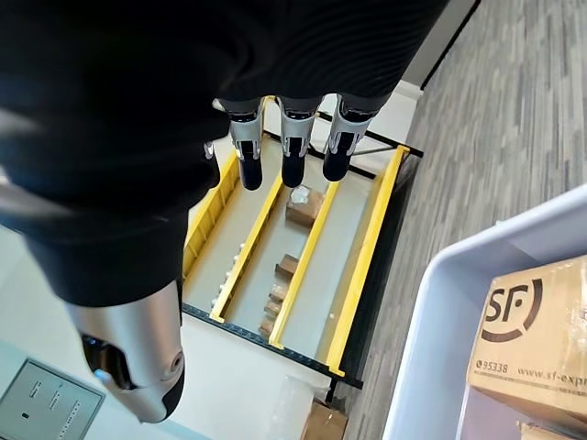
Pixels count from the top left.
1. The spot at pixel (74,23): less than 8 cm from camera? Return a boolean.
true
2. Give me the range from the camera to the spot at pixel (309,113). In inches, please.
about 5.5 in
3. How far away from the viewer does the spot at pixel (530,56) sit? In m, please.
about 0.997 m
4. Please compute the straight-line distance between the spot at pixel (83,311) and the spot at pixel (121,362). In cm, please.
about 1.7 cm
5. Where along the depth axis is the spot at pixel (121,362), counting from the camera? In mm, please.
about 69 mm
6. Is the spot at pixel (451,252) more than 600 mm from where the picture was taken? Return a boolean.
false
